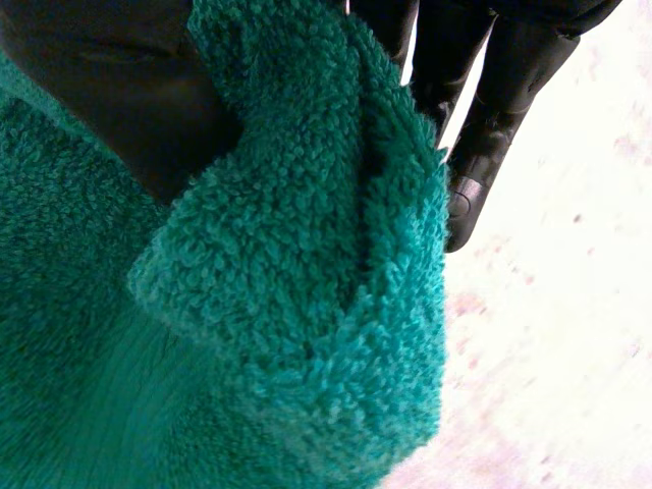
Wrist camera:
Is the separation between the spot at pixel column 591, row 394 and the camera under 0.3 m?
nope
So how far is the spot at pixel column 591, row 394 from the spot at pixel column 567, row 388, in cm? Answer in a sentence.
From the spot at pixel column 591, row 394 to the spot at pixel column 567, row 388 it is 4.2 cm.
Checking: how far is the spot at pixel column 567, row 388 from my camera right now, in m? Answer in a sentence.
From where the picture was taken, the spot at pixel column 567, row 388 is about 0.539 m away.
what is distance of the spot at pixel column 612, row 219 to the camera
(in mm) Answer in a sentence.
The spot at pixel column 612, row 219 has a depth from the camera of 619 mm.
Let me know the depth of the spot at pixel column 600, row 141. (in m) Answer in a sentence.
Relative to the camera, the spot at pixel column 600, row 141 sits at a depth of 0.641 m.
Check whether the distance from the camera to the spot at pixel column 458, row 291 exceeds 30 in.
nope
